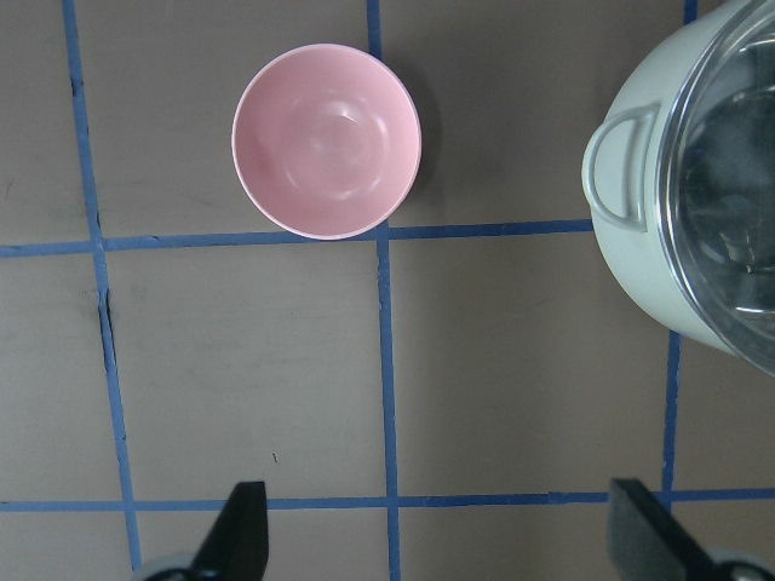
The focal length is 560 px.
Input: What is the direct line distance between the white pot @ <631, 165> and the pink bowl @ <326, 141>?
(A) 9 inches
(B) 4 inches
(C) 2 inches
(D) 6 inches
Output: A
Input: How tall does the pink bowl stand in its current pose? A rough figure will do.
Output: 2 inches
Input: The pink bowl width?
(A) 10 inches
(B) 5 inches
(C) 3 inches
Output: B
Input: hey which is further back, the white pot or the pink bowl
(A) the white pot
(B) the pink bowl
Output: B
